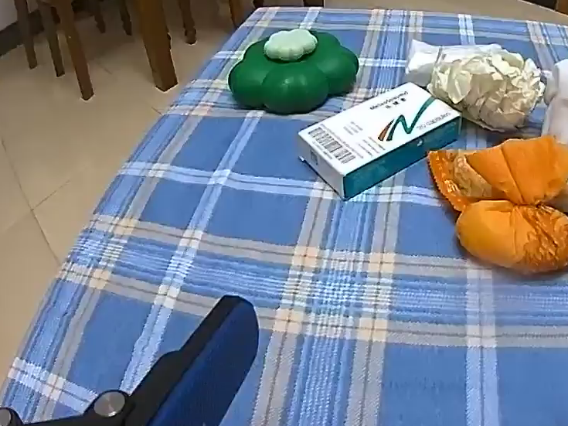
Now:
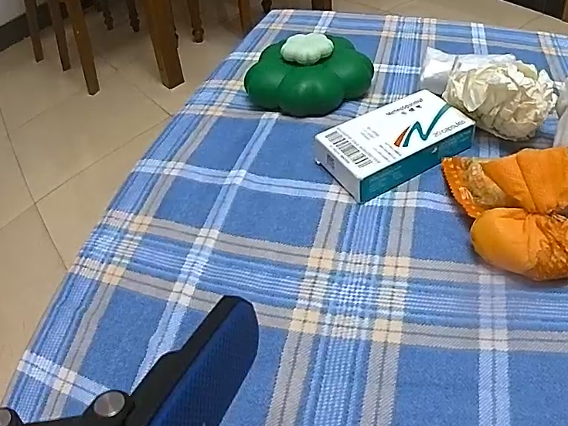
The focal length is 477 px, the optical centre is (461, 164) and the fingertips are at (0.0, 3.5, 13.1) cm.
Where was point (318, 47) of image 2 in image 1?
[301, 43]
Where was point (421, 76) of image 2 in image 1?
[406, 69]
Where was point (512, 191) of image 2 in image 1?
[498, 182]
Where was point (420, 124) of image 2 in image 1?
[404, 117]
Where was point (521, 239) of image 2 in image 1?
[508, 231]
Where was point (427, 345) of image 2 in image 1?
[413, 343]
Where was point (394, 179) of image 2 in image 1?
[378, 173]
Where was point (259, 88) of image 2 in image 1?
[243, 86]
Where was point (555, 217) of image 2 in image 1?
[542, 208]
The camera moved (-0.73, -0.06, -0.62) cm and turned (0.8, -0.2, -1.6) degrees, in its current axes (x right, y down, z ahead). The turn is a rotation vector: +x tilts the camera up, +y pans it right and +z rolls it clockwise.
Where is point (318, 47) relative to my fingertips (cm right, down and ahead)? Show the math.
In image 1: (301, 43)
Lens distortion: too large to triangulate
Depth ≈ 32.8 cm
Right of the camera ≈ -10.4 cm
Down from the camera ≈ -8.5 cm
Offset = (right, down, depth) - fingertips = (-10.4, -8.5, 32.8) - (0.0, 3.5, 13.1) = (-10.4, -12.0, 19.7) cm
Is that point where the fingertips would close? no
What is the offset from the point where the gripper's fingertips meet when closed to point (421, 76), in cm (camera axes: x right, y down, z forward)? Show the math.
In image 1: (406, 69)
Lens distortion: small
Without the rotation = (406, 69) rotated by (-0.8, 0.2, 1.6) degrees = (410, 74)
Disparity in x = 410 - 421 = -11 px
Pixels from centre = 410 - 461 = -51 px
Depth = (focal length * move right - pixels from centre * move ahead) / disparity = (477 * (-0.73) - (-51) * (-0.62)) / (-11) = (-348.21 - 31.62) / (-11) = -379.83 / (-11) = 34.5 cm
Right of the camera = (x - centre x) * depth / focal length = (421 - 461) * 34.5 / 477 = -2.9 cm
Down from the camera = (y - centre y) * depth / focal length = (76 - 164) * 34.5 / 477 = -6.4 cm
Offset = (right, down, depth) - fingertips = (-2.9, -6.4, 34.5) - (0.0, 3.5, 13.1) = (-2.9, -9.9, 21.4) cm
Is that point where the fingertips would close? no
